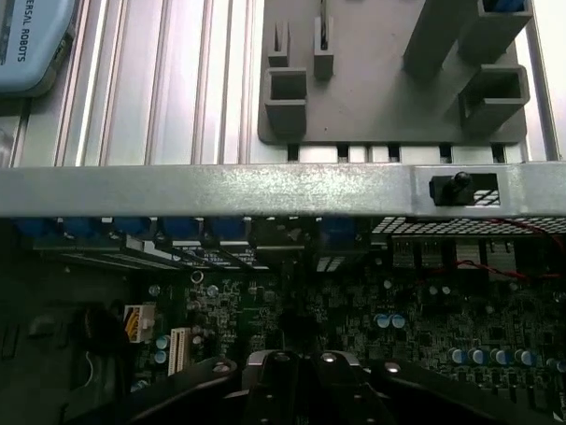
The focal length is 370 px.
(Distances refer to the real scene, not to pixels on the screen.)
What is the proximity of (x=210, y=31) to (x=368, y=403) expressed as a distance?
0.330m

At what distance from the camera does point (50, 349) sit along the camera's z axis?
17.8cm

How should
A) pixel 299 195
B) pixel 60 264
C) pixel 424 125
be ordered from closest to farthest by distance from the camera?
pixel 299 195, pixel 60 264, pixel 424 125

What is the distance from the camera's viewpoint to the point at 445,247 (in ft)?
0.764

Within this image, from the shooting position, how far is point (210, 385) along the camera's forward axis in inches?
3.62

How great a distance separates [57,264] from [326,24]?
247mm

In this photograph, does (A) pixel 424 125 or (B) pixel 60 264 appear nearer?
(B) pixel 60 264

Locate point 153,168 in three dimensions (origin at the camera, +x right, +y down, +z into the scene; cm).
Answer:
(-4.1, -1.4, 11.5)

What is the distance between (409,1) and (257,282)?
26.8cm

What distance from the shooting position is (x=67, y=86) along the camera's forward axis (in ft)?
1.053

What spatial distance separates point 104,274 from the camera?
22.4 centimetres

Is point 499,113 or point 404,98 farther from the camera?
point 404,98

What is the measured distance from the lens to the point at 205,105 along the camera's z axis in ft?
1.014

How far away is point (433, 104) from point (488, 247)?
129 millimetres

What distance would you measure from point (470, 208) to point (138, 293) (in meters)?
0.224

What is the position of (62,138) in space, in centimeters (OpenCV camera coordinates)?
(-18.9, -6.3, 30.9)

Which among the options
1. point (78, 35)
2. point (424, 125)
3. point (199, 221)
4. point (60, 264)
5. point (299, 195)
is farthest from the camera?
point (78, 35)

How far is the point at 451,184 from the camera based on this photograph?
0.336 ft

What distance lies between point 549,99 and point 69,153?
39.5 centimetres

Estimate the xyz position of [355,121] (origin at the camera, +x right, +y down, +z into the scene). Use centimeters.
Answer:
(5.7, -7.2, 29.2)

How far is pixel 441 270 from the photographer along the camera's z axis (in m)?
0.237

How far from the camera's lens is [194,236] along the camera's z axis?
0.148m

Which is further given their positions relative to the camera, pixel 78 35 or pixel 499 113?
pixel 78 35
